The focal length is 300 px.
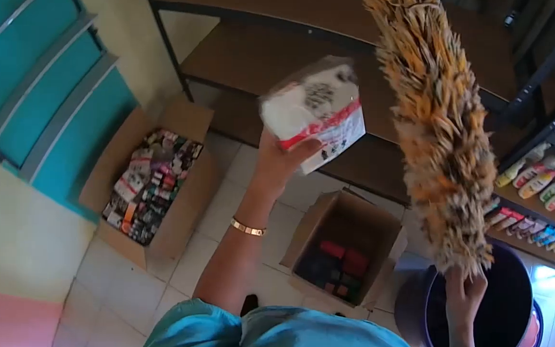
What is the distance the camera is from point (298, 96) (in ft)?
1.050

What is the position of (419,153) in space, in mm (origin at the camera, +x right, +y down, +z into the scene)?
(149, -21, 286)

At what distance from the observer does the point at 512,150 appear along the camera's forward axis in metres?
0.694

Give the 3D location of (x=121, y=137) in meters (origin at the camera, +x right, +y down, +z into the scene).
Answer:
(-0.770, -0.170, 1.297)

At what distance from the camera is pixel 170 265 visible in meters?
1.268

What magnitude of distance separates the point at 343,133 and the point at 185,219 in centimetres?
103.9

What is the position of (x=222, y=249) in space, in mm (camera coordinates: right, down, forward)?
(-72, 98, 372)

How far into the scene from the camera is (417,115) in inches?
11.18

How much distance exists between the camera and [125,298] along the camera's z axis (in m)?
1.197

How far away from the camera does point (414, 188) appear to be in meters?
0.319

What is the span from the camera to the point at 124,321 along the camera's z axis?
1131mm

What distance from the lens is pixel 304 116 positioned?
13.19 inches

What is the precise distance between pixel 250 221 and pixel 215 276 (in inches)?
3.44

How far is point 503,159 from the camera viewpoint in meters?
0.745
